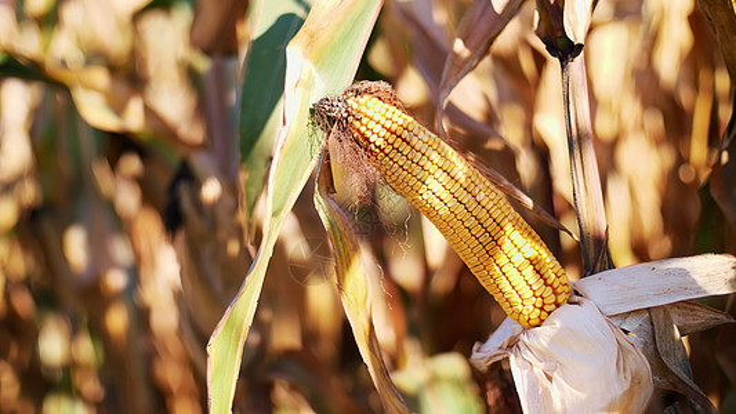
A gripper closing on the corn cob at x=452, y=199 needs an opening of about 3.9 cm.
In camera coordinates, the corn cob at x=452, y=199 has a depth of 54.8 cm.
